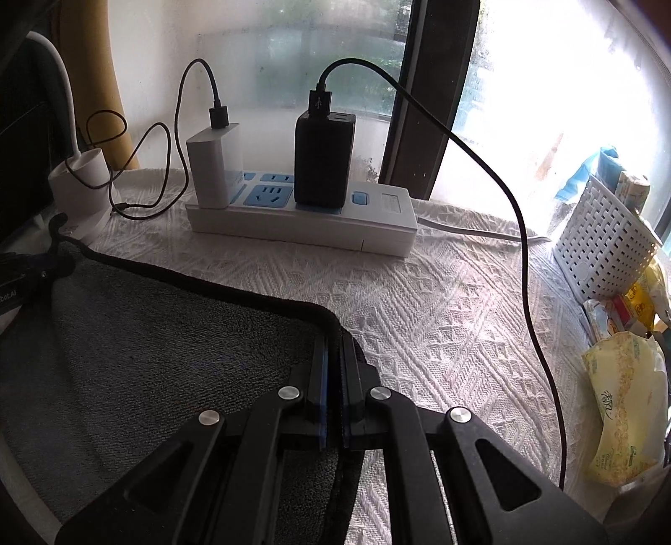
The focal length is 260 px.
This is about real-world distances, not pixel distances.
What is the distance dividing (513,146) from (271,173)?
0.357m

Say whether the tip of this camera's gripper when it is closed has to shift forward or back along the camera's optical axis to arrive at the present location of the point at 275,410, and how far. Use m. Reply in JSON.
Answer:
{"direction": "back", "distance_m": 0.060}

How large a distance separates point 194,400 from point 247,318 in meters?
0.056

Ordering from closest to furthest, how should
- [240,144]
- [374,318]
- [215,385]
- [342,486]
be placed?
[342,486], [215,385], [374,318], [240,144]

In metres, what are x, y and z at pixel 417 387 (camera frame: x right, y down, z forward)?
(0.047, 0.062, 0.127)

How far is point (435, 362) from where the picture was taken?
0.138m

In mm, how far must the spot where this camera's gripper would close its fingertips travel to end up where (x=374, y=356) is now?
26

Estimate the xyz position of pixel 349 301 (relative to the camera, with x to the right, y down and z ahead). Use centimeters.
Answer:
(1.1, 1.7, 16.4)

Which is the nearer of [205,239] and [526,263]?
[526,263]

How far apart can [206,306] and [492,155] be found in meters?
0.413

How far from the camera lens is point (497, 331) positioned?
0.154 metres

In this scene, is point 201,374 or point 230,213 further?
point 230,213

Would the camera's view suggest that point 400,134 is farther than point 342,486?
Yes

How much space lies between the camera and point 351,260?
189 mm

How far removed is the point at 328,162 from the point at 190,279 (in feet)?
0.396

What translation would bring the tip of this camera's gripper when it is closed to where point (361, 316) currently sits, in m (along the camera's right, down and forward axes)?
(0.017, -0.011, 0.028)

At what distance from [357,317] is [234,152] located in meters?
0.150

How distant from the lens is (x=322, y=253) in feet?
0.627

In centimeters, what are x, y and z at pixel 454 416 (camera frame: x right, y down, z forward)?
(3.7, 4.3, 6.3)

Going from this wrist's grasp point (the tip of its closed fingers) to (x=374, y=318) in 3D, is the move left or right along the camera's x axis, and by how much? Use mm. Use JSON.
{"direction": "right", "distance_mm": 25}

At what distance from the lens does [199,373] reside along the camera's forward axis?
11.3 centimetres

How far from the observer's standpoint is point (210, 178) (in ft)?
0.535

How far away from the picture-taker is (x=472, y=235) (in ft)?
0.757

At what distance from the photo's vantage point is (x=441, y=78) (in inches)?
8.83

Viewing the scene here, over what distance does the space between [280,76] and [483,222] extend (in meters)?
0.332

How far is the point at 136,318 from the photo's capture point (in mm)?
128

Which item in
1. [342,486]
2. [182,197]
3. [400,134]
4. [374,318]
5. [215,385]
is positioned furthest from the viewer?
[400,134]
